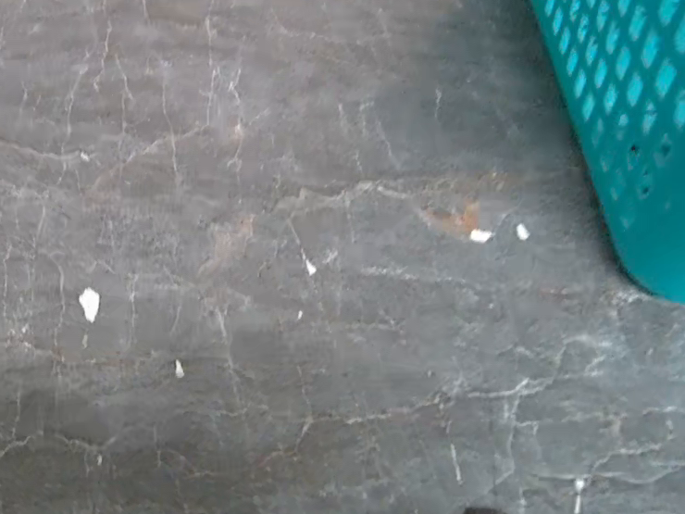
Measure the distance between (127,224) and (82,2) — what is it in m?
0.115

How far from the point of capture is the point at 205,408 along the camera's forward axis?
171 mm

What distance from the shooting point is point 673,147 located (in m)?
0.189

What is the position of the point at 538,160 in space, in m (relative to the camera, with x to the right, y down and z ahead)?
(0.064, -0.033, 0.247)

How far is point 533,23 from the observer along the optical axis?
11.38 inches

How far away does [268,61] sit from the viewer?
248 millimetres

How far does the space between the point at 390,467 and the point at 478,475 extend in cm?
2.2

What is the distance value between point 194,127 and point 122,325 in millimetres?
79

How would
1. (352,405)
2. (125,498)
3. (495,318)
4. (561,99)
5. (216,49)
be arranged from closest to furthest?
(125,498)
(352,405)
(495,318)
(216,49)
(561,99)

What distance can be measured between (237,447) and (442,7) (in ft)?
0.657

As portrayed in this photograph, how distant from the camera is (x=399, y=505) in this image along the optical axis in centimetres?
17.3

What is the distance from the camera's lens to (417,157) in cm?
23.6

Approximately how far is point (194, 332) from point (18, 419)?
5.5 centimetres

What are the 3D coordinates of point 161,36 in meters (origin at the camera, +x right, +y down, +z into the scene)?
(-0.074, -0.086, 0.244)

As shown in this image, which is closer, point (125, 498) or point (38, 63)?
point (125, 498)

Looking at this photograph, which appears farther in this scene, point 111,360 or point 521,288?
point 521,288

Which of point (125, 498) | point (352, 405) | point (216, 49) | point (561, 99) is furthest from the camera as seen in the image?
point (561, 99)

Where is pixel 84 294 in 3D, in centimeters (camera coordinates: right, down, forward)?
(-7.9, 1.1, 17.9)

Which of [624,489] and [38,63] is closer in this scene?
[624,489]

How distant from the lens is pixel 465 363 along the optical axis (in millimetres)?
198

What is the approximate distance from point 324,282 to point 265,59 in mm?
97

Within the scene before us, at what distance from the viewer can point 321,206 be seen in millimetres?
216

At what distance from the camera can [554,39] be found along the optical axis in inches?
10.46
